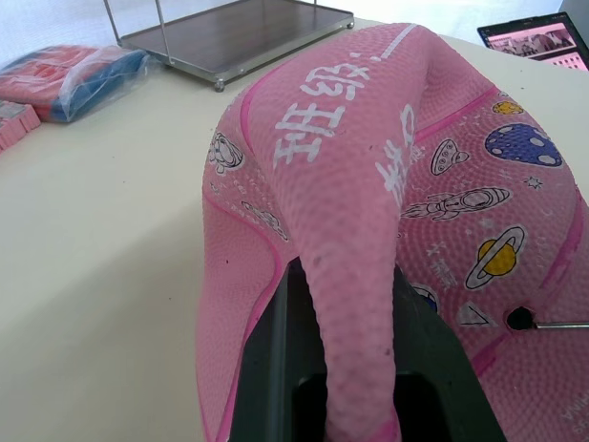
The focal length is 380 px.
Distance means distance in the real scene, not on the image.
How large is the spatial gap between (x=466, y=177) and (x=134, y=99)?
38.5cm

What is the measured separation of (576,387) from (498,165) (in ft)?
0.207

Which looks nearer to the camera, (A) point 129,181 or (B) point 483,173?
(B) point 483,173

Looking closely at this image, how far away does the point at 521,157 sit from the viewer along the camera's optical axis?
112 millimetres

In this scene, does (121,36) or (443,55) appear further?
(121,36)

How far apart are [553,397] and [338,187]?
8.6 cm

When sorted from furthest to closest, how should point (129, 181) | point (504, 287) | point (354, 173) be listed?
point (129, 181), point (504, 287), point (354, 173)

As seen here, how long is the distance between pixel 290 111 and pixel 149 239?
202 millimetres

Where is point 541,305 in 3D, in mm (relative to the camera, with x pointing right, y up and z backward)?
(67, -23, -100)

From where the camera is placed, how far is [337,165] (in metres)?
0.063

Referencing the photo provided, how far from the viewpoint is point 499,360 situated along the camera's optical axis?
0.097 m

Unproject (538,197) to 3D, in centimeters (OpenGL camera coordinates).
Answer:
(7.0, 0.7, -10.6)

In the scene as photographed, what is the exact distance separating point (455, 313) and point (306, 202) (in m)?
0.061

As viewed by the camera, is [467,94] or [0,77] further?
[0,77]

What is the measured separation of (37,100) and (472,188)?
398 millimetres

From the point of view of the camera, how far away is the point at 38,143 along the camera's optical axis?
34.2 cm

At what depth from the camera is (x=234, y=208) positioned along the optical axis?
0.134 metres

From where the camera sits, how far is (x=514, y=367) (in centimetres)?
9.7

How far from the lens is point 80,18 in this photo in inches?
18.37

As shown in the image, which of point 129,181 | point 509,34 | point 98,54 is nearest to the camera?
point 129,181

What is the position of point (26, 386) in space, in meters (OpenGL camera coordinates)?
(-0.127, -0.079, -0.180)

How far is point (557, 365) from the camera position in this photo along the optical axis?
9.7cm

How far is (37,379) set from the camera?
0.182 m
